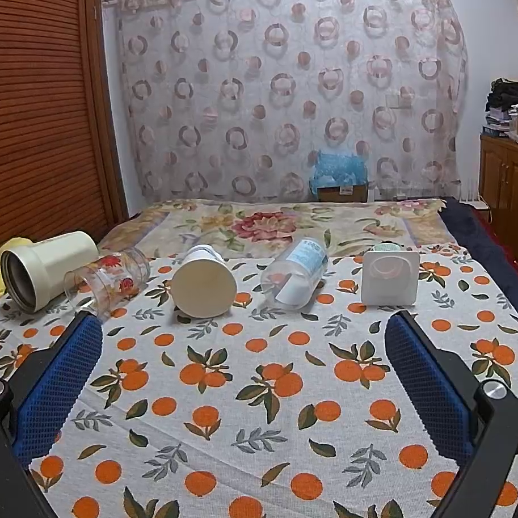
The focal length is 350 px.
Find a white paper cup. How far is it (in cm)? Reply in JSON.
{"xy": [202, 287], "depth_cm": 36.5}
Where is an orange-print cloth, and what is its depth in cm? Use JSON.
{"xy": [262, 438], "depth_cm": 21.5}
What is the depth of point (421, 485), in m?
0.152
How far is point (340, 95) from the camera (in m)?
2.022
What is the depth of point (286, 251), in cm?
39.7
